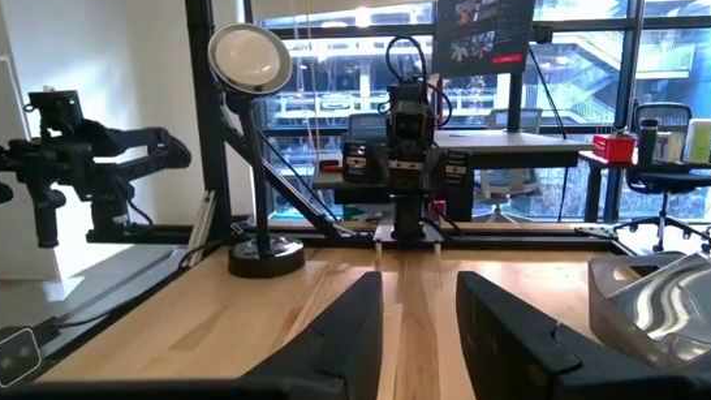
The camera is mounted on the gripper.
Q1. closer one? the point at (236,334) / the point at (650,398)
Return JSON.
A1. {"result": "point at (650,398)"}

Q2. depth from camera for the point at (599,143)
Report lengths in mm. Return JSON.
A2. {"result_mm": 2471}

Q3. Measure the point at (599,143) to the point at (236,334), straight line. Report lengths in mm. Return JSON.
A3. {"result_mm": 2591}

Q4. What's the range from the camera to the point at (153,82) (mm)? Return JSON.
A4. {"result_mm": 3128}

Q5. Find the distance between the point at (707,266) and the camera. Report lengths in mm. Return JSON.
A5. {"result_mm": 419}

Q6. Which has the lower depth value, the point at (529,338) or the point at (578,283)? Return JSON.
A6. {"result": "point at (529,338)"}

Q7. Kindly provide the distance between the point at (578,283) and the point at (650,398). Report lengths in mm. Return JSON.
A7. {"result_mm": 649}

